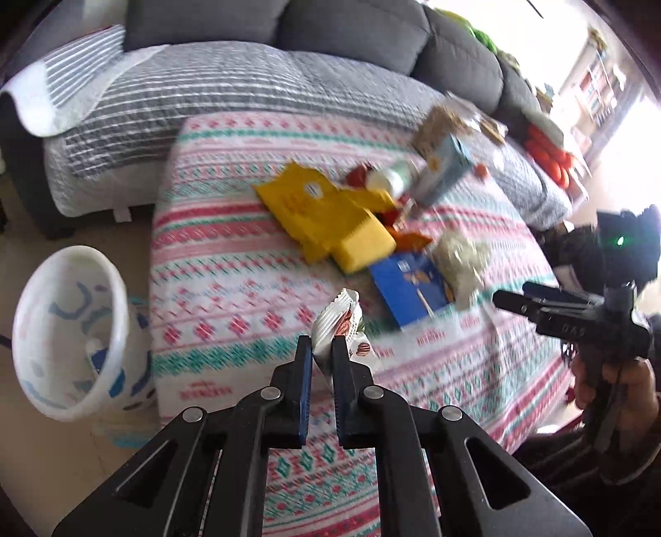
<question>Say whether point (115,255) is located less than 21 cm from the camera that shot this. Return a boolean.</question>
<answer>False</answer>
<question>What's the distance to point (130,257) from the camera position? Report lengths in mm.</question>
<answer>506 mm</answer>
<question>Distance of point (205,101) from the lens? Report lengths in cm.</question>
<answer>33 cm</answer>
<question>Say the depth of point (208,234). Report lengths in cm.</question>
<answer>23 cm</answer>
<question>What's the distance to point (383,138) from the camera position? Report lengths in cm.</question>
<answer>43 cm</answer>
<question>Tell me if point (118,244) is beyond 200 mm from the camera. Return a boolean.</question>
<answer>True</answer>
